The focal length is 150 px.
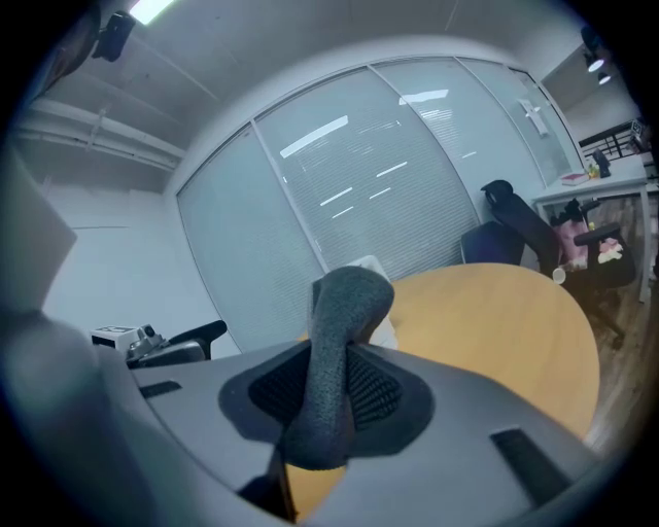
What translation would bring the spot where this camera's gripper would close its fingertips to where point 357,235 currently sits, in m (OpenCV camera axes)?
(0.169, -0.220, 0.837)

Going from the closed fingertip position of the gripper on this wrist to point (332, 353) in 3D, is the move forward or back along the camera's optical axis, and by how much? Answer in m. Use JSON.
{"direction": "back", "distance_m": 0.020}

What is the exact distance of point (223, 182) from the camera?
1.036 m

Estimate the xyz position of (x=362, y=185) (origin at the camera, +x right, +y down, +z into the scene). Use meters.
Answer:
(0.196, -0.478, 0.901)

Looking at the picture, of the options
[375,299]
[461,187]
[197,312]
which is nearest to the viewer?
[375,299]

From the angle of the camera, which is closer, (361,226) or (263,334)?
(361,226)

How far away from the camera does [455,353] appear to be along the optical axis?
0.252m

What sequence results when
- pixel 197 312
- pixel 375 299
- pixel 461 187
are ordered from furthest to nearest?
pixel 197 312, pixel 461 187, pixel 375 299

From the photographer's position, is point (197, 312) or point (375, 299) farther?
point (197, 312)

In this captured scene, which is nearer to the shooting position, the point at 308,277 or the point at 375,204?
the point at 375,204

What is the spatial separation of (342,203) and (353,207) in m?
0.076

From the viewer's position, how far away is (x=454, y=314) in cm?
36.7

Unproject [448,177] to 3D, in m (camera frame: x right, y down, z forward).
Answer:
(0.772, -0.560, 0.806)

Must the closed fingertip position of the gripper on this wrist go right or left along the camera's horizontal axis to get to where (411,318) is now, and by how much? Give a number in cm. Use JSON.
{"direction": "right", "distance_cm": 27.7}

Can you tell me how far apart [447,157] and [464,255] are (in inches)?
26.45

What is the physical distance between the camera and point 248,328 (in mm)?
1149

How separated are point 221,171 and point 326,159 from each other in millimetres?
900

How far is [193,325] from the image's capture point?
97.3 centimetres

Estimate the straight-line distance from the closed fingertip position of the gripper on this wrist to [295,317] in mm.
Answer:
1055

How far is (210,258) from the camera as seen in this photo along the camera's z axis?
1.131 meters

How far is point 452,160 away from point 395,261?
2.707 ft

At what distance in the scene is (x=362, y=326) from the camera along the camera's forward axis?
0.102 meters

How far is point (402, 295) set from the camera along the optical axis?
26.81 inches

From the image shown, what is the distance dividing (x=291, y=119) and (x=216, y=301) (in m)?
1.615

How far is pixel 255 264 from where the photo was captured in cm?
106.7

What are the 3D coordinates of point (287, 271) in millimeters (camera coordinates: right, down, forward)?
(-300, 62, 1035)

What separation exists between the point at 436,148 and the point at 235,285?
1.791m
